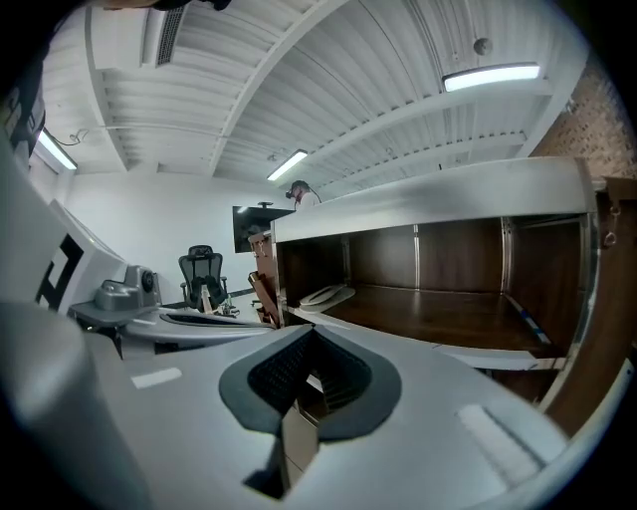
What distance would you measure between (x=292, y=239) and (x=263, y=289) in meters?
0.251

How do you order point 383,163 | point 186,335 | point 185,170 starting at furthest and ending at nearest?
1. point 383,163
2. point 185,170
3. point 186,335

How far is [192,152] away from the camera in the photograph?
2.016 meters

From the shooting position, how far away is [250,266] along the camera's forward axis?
3297mm

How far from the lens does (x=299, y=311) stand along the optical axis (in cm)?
47.3

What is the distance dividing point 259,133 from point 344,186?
10.419ft

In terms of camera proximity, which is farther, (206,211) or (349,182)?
(349,182)

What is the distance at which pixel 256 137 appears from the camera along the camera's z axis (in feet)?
6.817

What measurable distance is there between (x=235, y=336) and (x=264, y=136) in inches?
115.97

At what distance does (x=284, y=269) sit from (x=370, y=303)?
0.323 metres

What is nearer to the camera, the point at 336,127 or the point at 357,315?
the point at 357,315

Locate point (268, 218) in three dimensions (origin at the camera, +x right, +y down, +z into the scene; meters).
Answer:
(-0.781, -0.562, 2.402)

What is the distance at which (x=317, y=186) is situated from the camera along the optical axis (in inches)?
177.00

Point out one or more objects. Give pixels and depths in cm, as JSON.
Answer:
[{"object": "pale flat slipper", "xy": [323, 294], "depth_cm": 52.6}, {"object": "steel-framed dark wooden shelf", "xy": [449, 309], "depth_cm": 33.3}]

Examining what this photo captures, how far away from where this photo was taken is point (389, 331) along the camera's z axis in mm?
299

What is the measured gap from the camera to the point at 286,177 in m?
3.633

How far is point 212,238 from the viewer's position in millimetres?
2751

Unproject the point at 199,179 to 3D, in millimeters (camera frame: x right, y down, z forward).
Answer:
(-2456, -1544, 2541)
